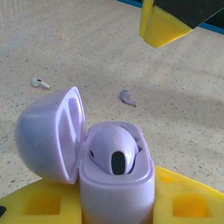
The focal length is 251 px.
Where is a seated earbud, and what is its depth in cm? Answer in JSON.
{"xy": [114, 155], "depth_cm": 6.2}
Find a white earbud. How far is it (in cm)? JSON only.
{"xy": [40, 83], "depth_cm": 39.7}
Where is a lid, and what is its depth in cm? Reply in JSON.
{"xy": [49, 137], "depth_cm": 5.7}
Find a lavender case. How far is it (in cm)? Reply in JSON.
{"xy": [116, 192], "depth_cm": 5.7}
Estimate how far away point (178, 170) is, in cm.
30.9
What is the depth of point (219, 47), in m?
0.579
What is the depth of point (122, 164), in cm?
6.1
